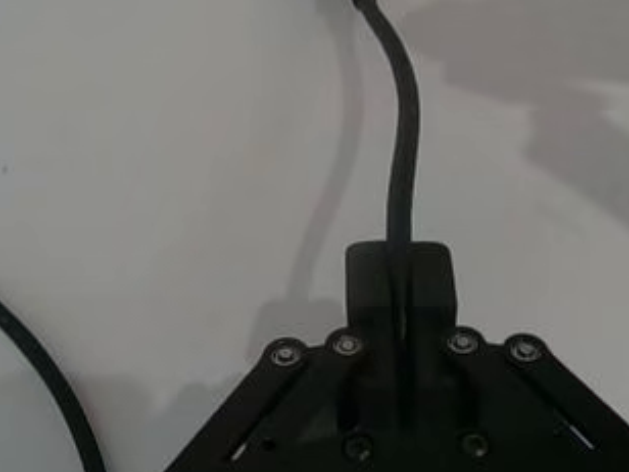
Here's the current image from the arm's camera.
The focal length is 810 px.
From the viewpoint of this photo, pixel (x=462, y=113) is 216 mm away.
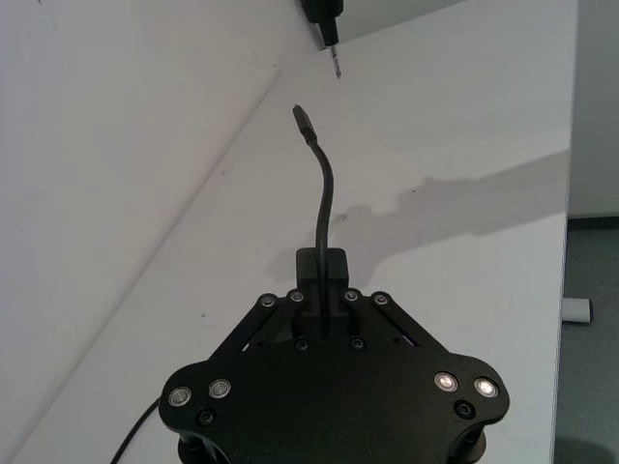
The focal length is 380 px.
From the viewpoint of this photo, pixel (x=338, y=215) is 436 mm away.
